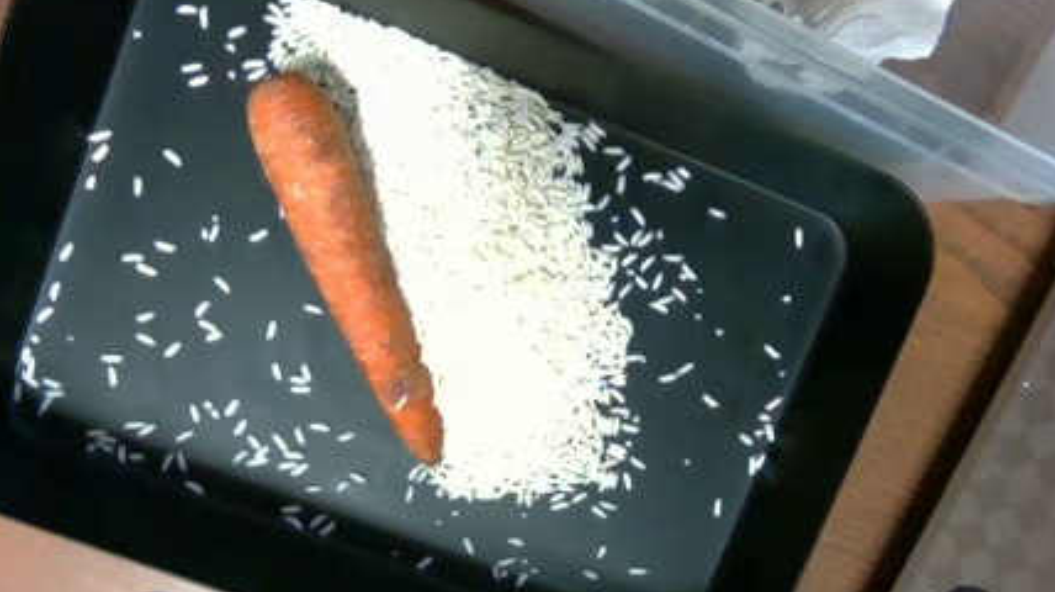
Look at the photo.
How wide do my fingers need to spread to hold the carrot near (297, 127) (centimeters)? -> Approx. 2.4 cm
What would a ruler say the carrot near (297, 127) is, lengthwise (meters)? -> Approx. 0.127 m
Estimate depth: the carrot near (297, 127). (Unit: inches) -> Approx. 9.3 in
